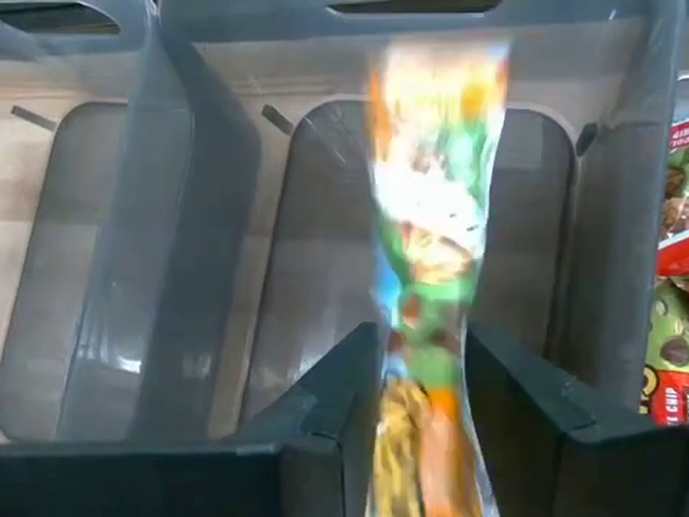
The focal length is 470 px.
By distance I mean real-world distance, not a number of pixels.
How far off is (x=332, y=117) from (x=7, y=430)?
0.222m

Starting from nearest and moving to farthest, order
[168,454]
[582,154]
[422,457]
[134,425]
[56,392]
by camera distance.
[168,454]
[422,457]
[134,425]
[582,154]
[56,392]

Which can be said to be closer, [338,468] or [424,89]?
[338,468]

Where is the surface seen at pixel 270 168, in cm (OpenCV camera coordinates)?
(-3.3, -4.0, 21.1)

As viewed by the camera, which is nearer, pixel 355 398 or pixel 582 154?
pixel 355 398

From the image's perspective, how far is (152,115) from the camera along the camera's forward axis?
0.491ft

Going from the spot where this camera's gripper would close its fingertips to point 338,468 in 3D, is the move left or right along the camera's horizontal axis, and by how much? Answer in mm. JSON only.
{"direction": "left", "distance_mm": 19}

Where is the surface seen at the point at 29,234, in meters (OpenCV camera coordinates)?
(-0.166, -0.012, 0.256)

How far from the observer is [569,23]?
0.143 meters

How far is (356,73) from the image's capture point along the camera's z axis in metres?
0.199

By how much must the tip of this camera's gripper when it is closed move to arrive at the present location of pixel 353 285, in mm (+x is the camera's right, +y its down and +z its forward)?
(-14, -8, 88)

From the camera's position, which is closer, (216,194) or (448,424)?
(448,424)

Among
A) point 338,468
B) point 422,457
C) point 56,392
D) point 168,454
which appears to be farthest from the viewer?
point 56,392

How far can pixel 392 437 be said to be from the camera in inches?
3.73

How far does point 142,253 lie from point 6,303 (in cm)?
15.5

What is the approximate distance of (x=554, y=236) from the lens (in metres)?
0.181

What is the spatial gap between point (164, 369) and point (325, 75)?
134 mm

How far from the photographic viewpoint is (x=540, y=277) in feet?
0.591

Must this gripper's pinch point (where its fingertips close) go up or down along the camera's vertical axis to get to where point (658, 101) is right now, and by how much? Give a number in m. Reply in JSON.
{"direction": "up", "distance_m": 0.057}

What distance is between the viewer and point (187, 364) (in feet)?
0.593

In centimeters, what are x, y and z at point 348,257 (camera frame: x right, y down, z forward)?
(0.2, 0.0, 19.8)

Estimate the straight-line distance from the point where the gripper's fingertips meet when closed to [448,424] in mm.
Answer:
21

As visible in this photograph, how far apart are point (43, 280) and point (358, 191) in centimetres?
17.2

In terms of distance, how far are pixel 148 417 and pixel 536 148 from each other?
17.5 cm

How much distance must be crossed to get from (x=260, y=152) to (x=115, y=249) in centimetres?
8.4

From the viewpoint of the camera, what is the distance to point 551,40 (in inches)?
6.03

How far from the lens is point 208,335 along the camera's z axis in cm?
19.3
